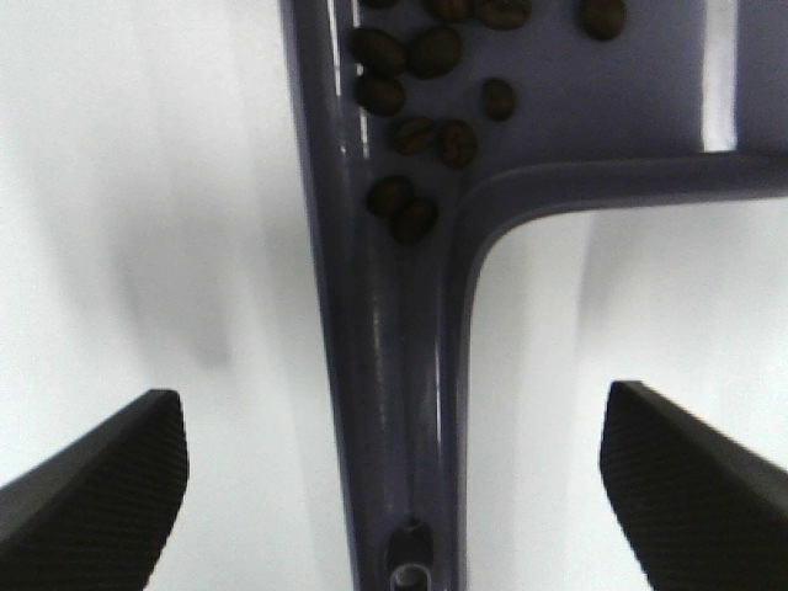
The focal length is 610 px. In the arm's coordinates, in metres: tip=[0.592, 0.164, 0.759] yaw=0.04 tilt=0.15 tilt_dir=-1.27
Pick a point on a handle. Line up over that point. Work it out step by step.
Handle: pixel (394, 408)
Where the gripper would land: (383, 317)
Gap right in the image: about 0.004 m
Gap up in the image: about -0.027 m
Image right, in the arm's axes = (cos(yaw), sin(yaw)) = (cos(0.04), sin(0.04)) = (0.999, 0.040)
Image up, in the arm's axes = (-sin(yaw), cos(yaw)) = (-0.040, 0.999)
Move = gap right * image right + gap up * image up = 0.004 * (0.999, 0.040) + (-0.027) * (-0.040, 0.999) = (0.005, -0.027) m
Target = tip + move = (0.592, 0.164) + (0.005, -0.027) = (0.597, 0.137) m
Length of the move = sqrt(0.005^2 + (-0.027)^2) = 0.027 m
Lined up to begin with (within 0.02 m)? 0.027 >= 0.02, so no
